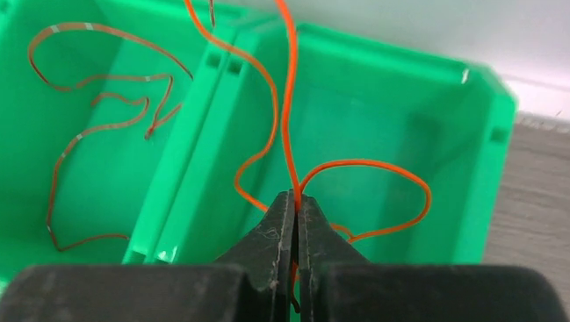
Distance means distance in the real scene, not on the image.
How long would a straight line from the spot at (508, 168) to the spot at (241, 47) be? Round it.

17 cm.

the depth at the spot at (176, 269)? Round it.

3 cm.

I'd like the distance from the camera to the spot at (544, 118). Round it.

22 cm.

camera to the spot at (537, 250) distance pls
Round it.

21 cm.

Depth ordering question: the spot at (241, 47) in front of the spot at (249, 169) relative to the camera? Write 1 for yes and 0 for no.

1

